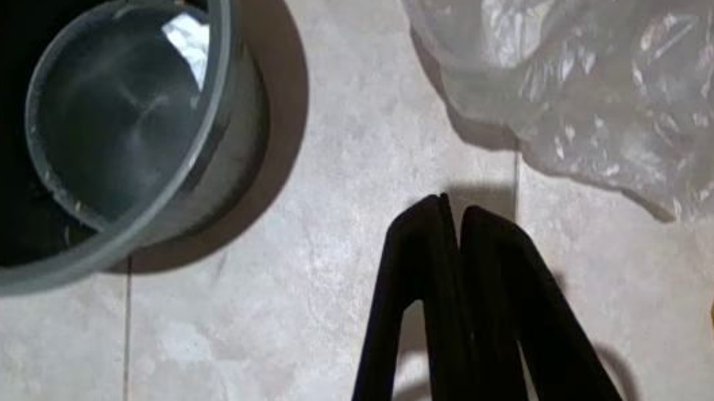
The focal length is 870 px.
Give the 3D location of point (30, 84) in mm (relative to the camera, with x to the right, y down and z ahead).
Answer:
(-255, -89, 700)

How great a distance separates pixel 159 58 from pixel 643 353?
442 millimetres

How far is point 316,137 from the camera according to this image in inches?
27.62

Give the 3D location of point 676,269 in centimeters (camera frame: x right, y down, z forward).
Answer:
(24.9, 5.4, 66.7)

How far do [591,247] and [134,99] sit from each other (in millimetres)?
376

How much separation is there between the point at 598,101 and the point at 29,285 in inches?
15.35

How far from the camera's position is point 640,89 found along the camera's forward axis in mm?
610

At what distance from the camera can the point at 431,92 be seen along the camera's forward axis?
2.280ft

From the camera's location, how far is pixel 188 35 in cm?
69.2

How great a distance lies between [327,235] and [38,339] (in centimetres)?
24.8

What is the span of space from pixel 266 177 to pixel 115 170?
118 mm

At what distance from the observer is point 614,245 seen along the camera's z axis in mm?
672

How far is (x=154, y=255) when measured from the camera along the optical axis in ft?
2.319

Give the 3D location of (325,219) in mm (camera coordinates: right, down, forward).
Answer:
(-25, 16, 698)

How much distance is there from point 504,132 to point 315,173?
15.2cm

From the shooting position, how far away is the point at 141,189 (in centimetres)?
69.7

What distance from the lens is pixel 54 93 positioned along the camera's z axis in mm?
706

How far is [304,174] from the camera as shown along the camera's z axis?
2.299 ft
